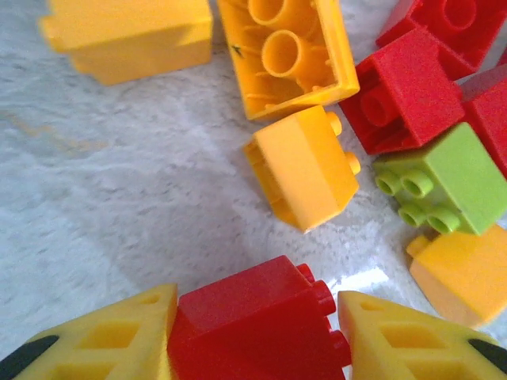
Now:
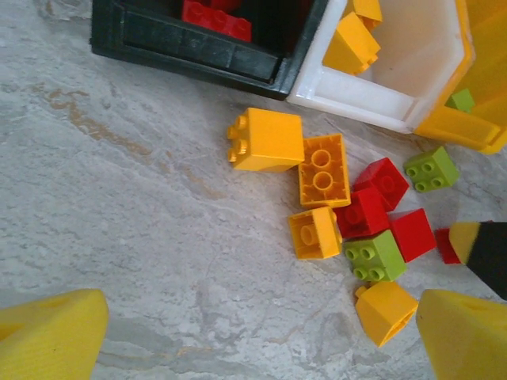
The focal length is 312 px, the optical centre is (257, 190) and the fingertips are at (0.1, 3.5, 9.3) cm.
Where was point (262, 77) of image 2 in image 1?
out of view
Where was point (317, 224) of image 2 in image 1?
[274, 163]
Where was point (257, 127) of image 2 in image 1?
out of view
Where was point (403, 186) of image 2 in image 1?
[499, 5]
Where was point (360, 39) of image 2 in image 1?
out of view
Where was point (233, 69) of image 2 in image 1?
out of view
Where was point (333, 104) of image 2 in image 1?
out of view
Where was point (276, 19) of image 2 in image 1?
out of view
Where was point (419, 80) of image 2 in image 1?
out of view
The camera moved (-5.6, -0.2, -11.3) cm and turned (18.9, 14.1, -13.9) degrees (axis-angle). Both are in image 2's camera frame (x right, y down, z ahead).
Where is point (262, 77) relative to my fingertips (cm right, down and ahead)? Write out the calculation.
Match in image 1: out of view, so can't triangulate
Depth by eye ≈ 19.8 cm
Right of the camera = (x - centre x) · depth / focal length = (262 - 257) · 19.8 / 312 = 0.3 cm
Down from the camera = (y - centre y) · depth / focal length = (77 - 190) · 19.8 / 312 = -7.2 cm
From the fingertips = (right, down, depth) - fingertips = (0.3, -7.2, 19.8) - (0.1, 3.5, 9.3) = (0.2, -10.7, 10.5) cm
Is that point where the fingertips would close? no
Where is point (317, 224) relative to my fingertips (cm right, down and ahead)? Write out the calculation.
Match in image 1: (274, 163)
Lens distortion: small
Without the rotation = (274, 163) rotated by (-18.9, -14.1, 13.9) degrees = (189, 263)
Parallax in x = 189 - 317 = -128 px
Pixels from centre = 189 - 257 = -68 px
Depth = (focal length · move right - pixels from centre · move ahead) / parallax = (312 · (-5.6) - (-68) · (-11.3)) / (-128) = (-1747.2 - 768.4) / (-128) = -2515.6 / (-128) = 19.7 cm
Right of the camera = (x - centre x) · depth / focal length = (317 - 257) · 19.7 / 312 = 3.8 cm
Down from the camera = (y - centre y) · depth / focal length = (224 - 190) · 19.7 / 312 = 2.1 cm
From the fingertips = (right, down, depth) - fingertips = (3.8, 2.1, 19.7) - (0.1, 3.5, 9.3) = (3.7, -1.4, 10.4) cm
Is that point where the fingertips would close? no
